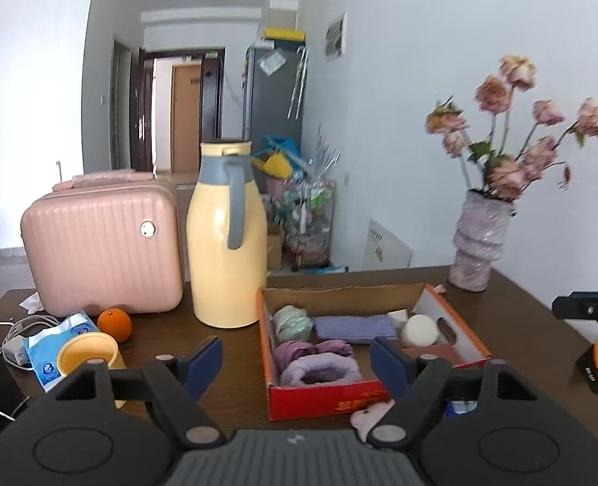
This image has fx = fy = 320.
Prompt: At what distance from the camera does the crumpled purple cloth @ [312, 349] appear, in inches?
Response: 17.2 in.

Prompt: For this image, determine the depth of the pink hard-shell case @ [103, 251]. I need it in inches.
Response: 18.4 in.

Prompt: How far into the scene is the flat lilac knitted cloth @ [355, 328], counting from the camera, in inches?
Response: 19.9 in.

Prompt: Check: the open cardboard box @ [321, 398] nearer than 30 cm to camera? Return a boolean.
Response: False

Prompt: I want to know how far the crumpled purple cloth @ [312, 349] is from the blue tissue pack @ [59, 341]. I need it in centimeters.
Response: 38.5 cm.

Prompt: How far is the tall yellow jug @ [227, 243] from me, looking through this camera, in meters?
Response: 0.470 m.

